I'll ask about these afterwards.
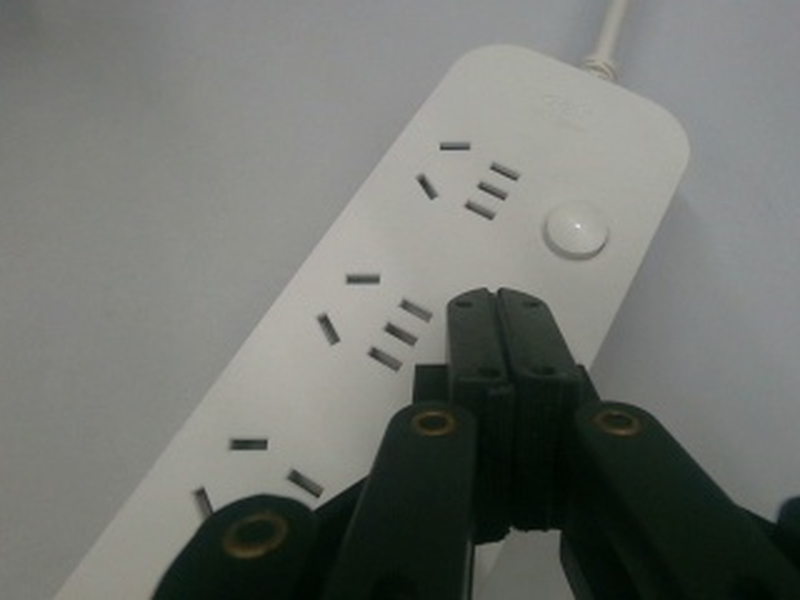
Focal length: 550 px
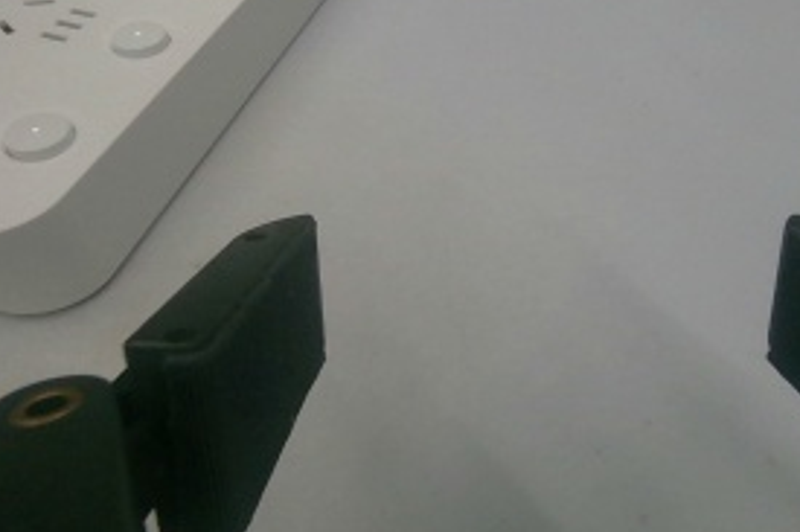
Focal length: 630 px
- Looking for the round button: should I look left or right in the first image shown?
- right
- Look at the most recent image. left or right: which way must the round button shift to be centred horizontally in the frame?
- right
